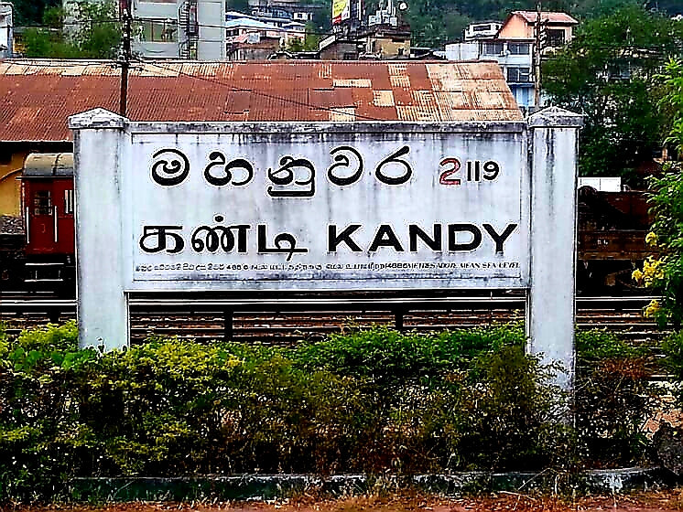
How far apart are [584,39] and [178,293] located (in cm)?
4146

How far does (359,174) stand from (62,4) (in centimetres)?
5569

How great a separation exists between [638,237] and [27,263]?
12112 millimetres

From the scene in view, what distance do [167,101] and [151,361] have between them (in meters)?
22.6

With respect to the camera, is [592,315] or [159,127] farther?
[592,315]

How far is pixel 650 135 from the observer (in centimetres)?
3859

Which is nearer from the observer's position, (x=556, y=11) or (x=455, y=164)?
(x=455, y=164)

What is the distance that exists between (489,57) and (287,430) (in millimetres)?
62079

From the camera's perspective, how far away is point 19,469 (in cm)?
572

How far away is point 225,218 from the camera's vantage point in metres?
6.50

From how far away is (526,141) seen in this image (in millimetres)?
6535

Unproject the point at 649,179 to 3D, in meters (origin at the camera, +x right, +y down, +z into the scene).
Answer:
(2.46, -0.61, 7.59)

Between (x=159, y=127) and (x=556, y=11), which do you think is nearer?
(x=159, y=127)

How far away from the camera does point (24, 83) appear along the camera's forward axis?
94.3 feet

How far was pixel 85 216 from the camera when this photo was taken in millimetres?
6348

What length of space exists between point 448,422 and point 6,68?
27.3 meters

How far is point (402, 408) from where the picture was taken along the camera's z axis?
6.12 metres

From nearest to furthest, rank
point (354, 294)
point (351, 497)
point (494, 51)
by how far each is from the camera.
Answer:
point (351, 497) → point (354, 294) → point (494, 51)

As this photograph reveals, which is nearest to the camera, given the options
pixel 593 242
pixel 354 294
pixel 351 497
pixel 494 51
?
pixel 351 497

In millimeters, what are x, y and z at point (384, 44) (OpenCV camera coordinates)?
(2552, -12707, 57062)

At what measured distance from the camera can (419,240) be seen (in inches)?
258

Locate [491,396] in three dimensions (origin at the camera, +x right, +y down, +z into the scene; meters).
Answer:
(0.95, 0.89, 6.02)

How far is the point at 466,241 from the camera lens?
6.55m
